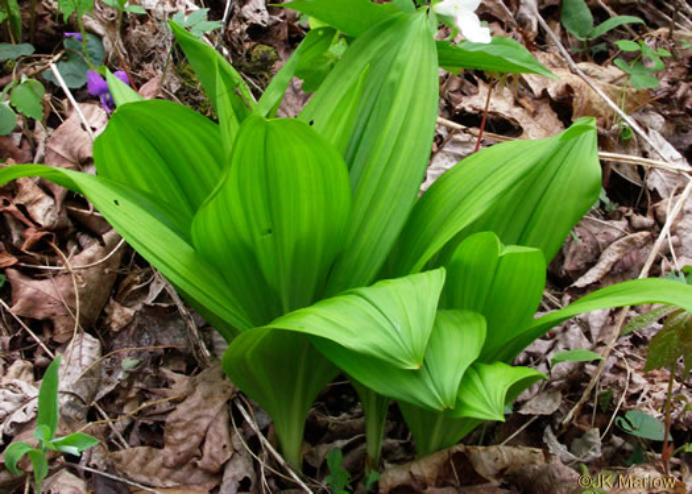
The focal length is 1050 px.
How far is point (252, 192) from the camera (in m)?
0.483
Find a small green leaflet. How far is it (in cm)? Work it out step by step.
Pixel: (642, 426)
Opposite edges: (618, 416), (671, 438)
Apparent size = sqrt((671 - 618)^2 + (438 - 416)^2) = 57 px
True size ≈ 3.3 cm
Depth = focal length * true size / apparent size = 1050 * 3.3 / 57 = 60.8 cm
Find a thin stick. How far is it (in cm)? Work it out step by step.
Pixel: (601, 154)
Opposite edges: (438, 123), (691, 170)
Apparent size = sqrt((691 - 438)^2 + (170 - 123)^2) = 257 px
True size ≈ 17.2 cm
Depth = focal length * true size / apparent size = 1050 * 17.2 / 257 = 70.3 cm
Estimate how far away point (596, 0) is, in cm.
96.3
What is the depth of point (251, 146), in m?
0.469
